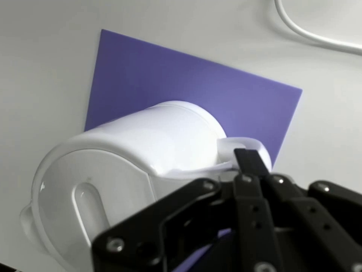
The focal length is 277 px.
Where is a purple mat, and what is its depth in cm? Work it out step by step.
Pixel: (188, 72)
Endpoints: (92, 80), (293, 114)
Size in the image = √((293 − 92)² + (114 − 80)²) = 204 px
Real size ≈ 26.4 cm
Depth = focal length × real size ÷ size in the image = 277 × 26.4 ÷ 204 = 35.8 cm
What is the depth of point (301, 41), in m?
0.30
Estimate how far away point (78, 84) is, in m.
0.39
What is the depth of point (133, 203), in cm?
18.4
